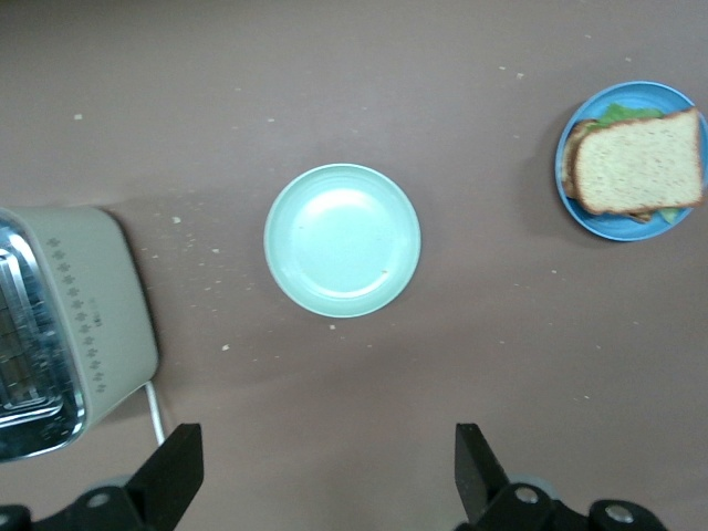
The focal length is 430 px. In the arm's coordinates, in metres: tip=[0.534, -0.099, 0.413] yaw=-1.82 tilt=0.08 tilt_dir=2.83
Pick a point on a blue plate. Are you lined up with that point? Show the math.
Blue plate: pixel (343, 229)
Spot straight below the gripper: (351, 264)
Gap right in the picture ≈ -0.010 m
Gap up in the picture ≈ 0.045 m
Picture right, in the arm's axes = (cos(yaw), sin(yaw)) = (cos(-1.82), sin(-1.82)) = (-0.247, -0.969)
Picture up, in the arm's axes = (-sin(yaw), cos(yaw)) = (0.969, -0.247)
Move = gap right × picture right + gap up × picture up = -0.010 × (-0.247, -0.969) + 0.045 × (0.969, -0.247) = (0.046, -0.001) m
Target = tip + move = (0.534, -0.099) + (0.046, -0.001) = (0.580, -0.100) m
Length of the move = √(0.046² + (-0.001)²) = 0.046 m
Lined up (within 0.02 m)? 0.046 ≥ 0.02, so no
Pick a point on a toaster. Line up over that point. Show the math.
Toaster: pixel (77, 337)
Spot straight below the gripper: (351, 264)
Gap right in the picture ≈ -0.270 m
Gap up in the picture ≈ -0.045 m
Picture right, in the arm's axes = (cos(yaw), sin(yaw)) = (cos(-1.82), sin(-1.82)) = (-0.247, -0.969)
Picture up, in the arm's axes = (-sin(yaw), cos(yaw)) = (0.969, -0.247)
Move = gap right × picture right + gap up × picture up = -0.270 × (-0.247, -0.969) + (-0.045) × (0.969, -0.247) = (0.023, 0.273) m
Target = tip + move = (0.534, -0.099) + (0.023, 0.273) = (0.557, 0.174) m
Length of the move = √(0.023² + 0.273²) = 0.274 m
Already lined up (within 0.02 m)? 0.274 ≥ 0.02, so no
